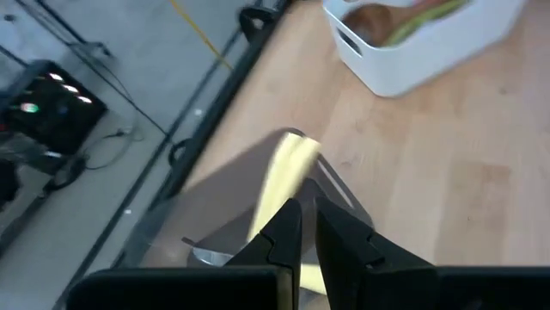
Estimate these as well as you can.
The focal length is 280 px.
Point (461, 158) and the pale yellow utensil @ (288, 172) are 178 millimeters apart.
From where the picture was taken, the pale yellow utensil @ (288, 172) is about 238 millimeters away.
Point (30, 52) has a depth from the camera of 2622 millimeters.
